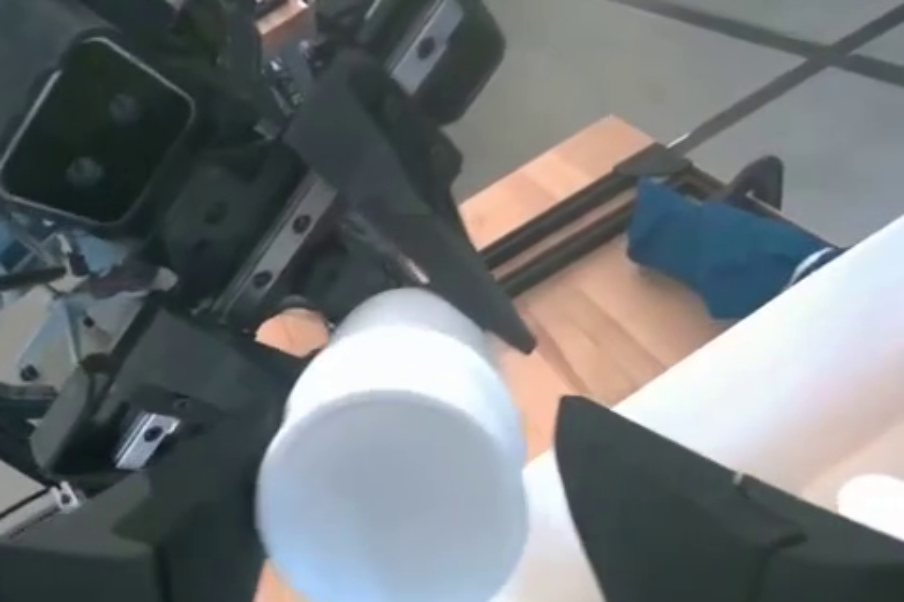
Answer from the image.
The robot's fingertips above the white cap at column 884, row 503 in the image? yes
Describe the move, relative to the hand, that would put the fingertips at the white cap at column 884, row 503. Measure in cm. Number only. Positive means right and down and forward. [27.3, 15.3, 18.2]
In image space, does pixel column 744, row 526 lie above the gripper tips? no
